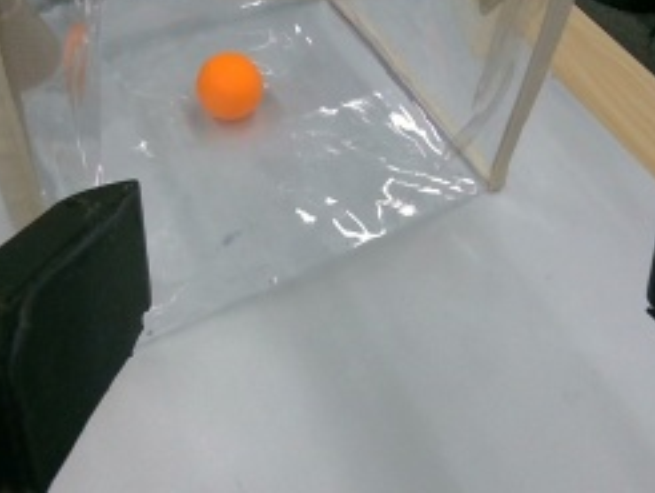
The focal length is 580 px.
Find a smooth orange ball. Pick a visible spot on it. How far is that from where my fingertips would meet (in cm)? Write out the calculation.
Where the fingertips would meet: pixel (396, 205), depth ≈ 11.2 cm
Smooth orange ball: pixel (232, 86), depth ≈ 35.6 cm
Ahead = object depth − fingertip depth = 35.6 − 11.2 = 24.4 cm
Right of the fingertips ≈ -8.1 cm
Down from the fingertips ≈ -5.9 cm
Straight-line distance = √(ahead² + right² + down²) = √(24.4² + (-8.1)² + (-5.9)²) = 26.4 cm
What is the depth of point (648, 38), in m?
1.462
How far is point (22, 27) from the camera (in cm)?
15.8
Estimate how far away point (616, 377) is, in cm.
29.1
